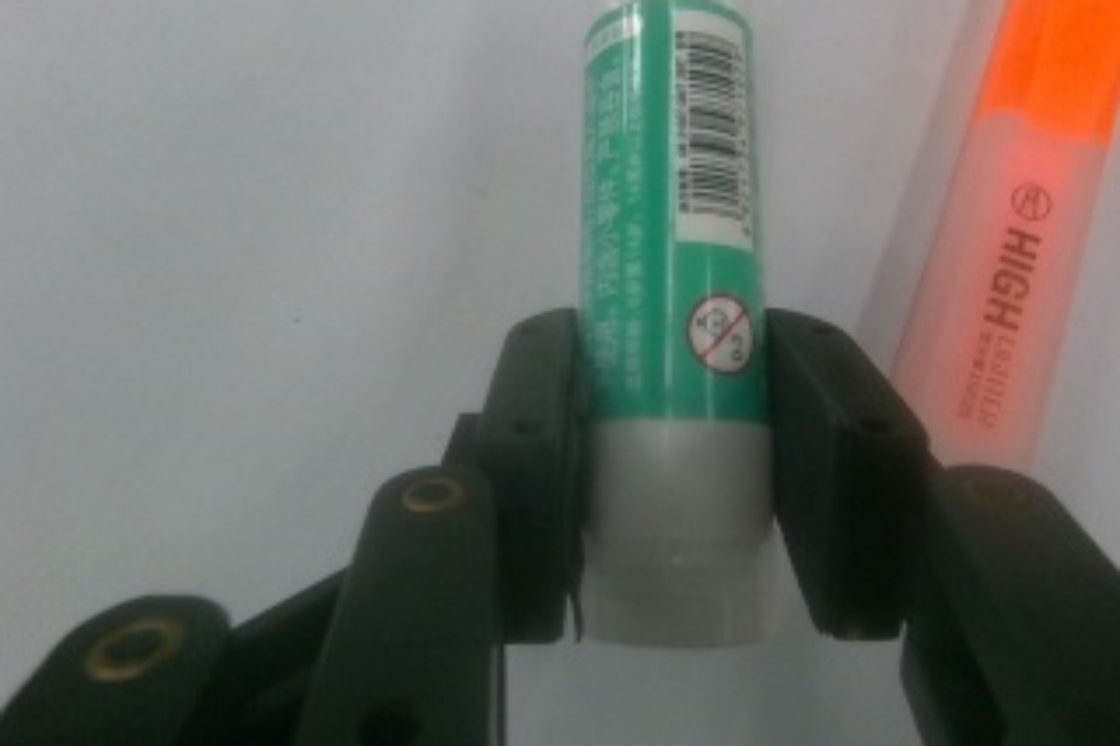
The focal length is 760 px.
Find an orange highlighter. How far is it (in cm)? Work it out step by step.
Location: (981, 337)
Edge pixels: (950, 193), (1086, 227)
Span in pixels = √((1086 − 950)² + (227 − 193)²) = 140 px
Actual span ≈ 2.5 cm
Distance from the camera = focal length × actual span / span in pixels = 760 × 2.5 / 140 = 13.6 cm
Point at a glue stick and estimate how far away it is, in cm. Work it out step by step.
Location: (677, 527)
Edge pixels: (582, 278), (757, 278)
Span in pixels = 757 − 582 = 175 px
Actual span ≈ 2.2 cm
Distance from the camera = focal length × actual span / span in pixels = 760 × 2.2 / 175 = 9.6 cm
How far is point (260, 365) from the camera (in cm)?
14.4
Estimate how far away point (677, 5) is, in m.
0.086
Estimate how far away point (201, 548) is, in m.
0.137
